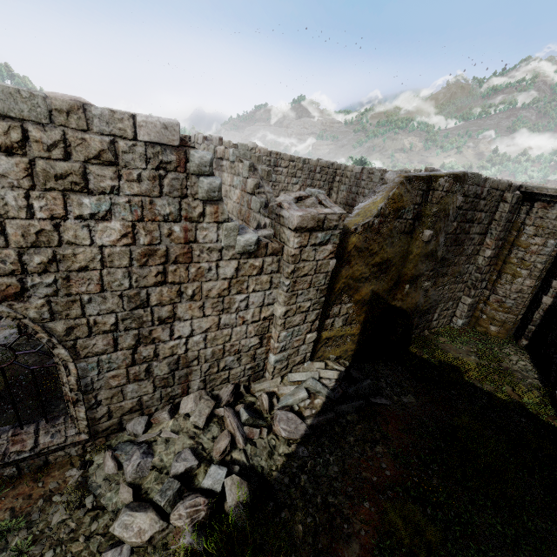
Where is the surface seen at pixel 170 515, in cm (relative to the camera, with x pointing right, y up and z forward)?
(-180, -395, 463)

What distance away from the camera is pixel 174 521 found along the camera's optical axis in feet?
14.8

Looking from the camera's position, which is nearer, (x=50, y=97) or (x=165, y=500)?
(x=50, y=97)

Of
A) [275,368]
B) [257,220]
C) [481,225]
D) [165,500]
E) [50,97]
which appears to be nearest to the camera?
[50,97]

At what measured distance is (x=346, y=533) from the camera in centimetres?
483

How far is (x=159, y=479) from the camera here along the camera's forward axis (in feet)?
16.9

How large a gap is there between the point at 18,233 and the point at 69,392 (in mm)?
3070

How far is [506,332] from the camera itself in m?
11.9

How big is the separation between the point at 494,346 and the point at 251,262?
1111 centimetres

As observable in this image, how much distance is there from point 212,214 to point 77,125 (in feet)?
7.26

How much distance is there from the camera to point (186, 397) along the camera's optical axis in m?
6.52

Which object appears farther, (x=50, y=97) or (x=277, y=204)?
(x=277, y=204)

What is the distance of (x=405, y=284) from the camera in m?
9.01

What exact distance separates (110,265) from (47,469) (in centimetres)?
427

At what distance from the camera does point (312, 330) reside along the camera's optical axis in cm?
749

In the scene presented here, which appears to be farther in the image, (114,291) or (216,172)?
(216,172)

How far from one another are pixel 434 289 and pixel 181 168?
996cm

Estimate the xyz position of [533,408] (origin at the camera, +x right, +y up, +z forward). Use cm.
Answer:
(741, -377, 808)

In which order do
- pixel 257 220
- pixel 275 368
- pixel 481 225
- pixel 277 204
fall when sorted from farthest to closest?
pixel 481 225 > pixel 257 220 > pixel 275 368 > pixel 277 204

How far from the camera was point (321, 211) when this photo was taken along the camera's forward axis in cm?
592

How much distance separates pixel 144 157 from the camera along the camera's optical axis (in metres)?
4.26

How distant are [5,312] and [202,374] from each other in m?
3.72

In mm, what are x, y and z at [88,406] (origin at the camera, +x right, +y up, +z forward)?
(-3697, -2479, 5414)
